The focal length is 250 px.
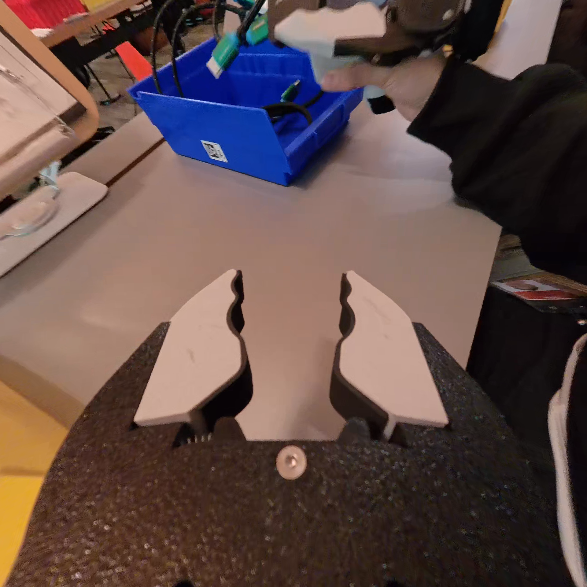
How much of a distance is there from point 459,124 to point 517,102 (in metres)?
0.044

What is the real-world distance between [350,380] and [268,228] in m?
0.276

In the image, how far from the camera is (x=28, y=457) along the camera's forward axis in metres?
0.220

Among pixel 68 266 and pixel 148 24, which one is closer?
pixel 68 266

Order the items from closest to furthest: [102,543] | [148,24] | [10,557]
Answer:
1. [102,543]
2. [10,557]
3. [148,24]

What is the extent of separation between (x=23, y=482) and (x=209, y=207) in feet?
1.121

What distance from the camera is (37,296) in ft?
1.077

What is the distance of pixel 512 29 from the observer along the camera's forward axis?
480mm

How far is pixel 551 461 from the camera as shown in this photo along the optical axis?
19.7 centimetres

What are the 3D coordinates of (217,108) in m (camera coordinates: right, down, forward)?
(-0.091, -0.222, 0.296)

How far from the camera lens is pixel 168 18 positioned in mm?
1684

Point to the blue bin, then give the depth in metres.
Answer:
(222, 127), 0.320 metres

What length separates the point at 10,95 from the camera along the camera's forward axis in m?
0.304

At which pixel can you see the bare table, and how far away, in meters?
[222, 238], 0.324 meters

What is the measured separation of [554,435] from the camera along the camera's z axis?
0.664 feet

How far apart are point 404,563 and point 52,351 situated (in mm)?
375

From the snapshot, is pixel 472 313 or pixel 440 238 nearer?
pixel 472 313

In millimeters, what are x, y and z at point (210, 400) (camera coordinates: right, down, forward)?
(-22, 28, 64)

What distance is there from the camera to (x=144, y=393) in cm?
6.6
